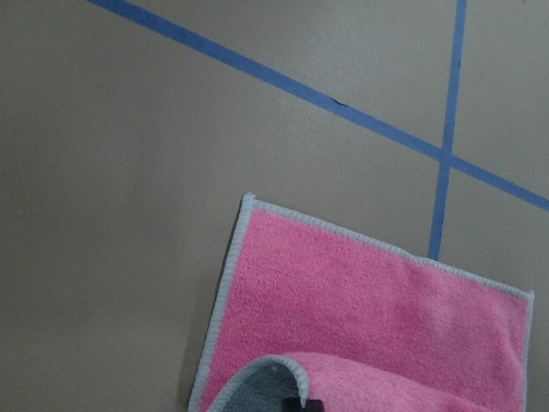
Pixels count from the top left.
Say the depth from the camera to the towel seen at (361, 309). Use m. 0.25 m.
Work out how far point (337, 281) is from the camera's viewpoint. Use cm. 25 cm.
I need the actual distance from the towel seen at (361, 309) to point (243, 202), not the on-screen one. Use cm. 10 cm.
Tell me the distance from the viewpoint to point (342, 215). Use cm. 26 cm.
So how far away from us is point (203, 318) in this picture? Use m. 0.22 m.
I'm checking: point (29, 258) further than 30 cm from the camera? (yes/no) No.
